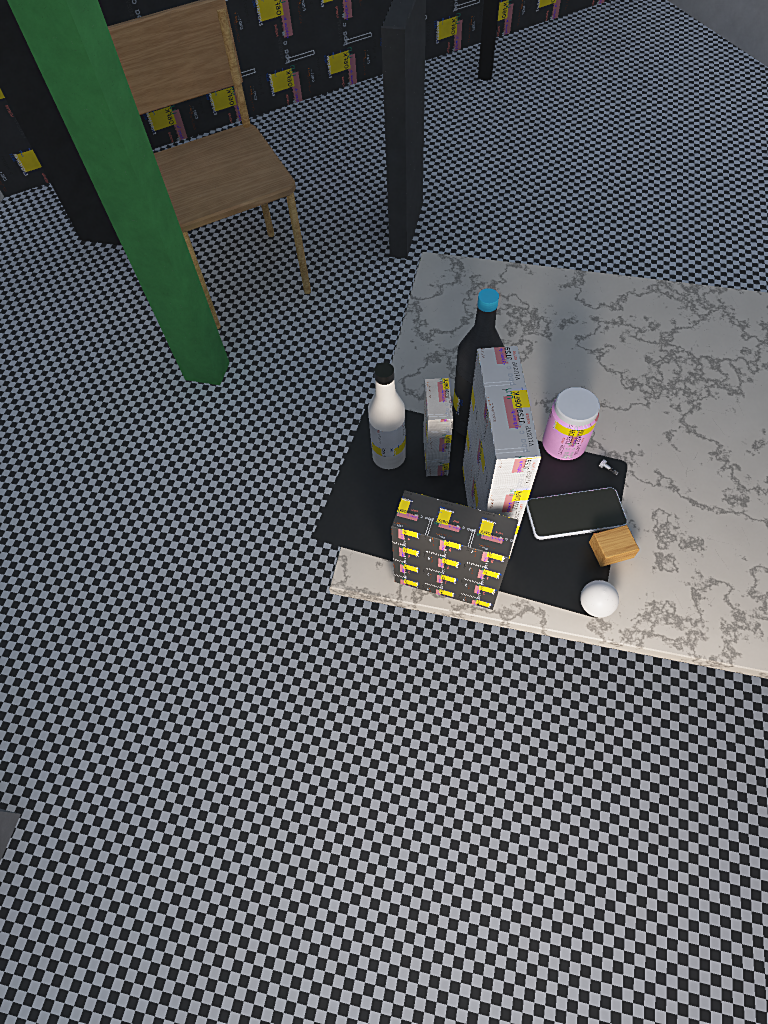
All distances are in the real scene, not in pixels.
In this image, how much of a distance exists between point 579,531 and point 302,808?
108.1cm

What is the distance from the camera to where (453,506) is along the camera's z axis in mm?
898

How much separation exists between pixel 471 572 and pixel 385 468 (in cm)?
30.9

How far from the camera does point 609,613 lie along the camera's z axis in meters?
0.987

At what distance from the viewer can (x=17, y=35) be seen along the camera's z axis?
6.708ft

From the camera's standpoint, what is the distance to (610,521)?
1089 millimetres

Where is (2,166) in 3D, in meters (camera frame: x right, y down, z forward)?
(-1.651, -1.495, 2.821)

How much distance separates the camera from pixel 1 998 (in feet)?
4.948

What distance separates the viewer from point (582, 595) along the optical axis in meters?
1.001

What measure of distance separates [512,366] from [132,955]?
5.258 feet

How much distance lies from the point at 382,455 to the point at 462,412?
0.160m

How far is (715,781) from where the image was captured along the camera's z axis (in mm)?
1668

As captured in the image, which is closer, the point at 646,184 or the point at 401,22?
the point at 401,22

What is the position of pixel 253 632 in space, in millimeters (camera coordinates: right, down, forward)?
(-382, 352, 1906)

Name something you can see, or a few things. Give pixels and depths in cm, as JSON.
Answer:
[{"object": "phone", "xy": [575, 513], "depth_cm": 109.9}, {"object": "box", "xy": [451, 548], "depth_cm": 88.7}]

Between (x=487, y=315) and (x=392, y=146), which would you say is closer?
(x=487, y=315)

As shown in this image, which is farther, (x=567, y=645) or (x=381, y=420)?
(x=567, y=645)

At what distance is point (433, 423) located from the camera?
1017mm
